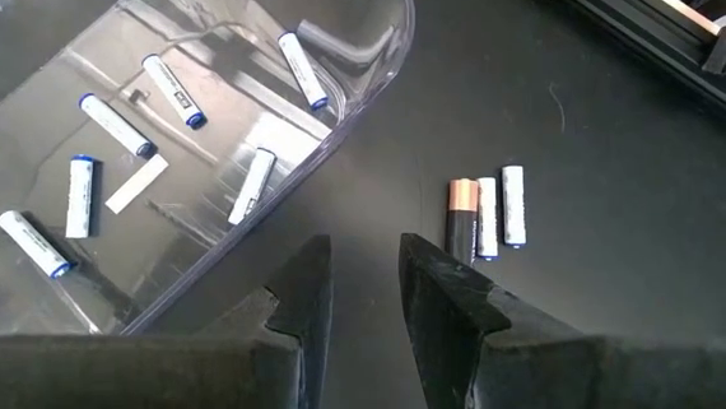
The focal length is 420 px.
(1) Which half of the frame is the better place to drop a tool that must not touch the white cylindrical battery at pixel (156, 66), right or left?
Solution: right
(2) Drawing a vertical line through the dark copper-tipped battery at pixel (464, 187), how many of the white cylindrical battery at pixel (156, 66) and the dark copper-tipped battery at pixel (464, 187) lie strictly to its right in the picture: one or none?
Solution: none
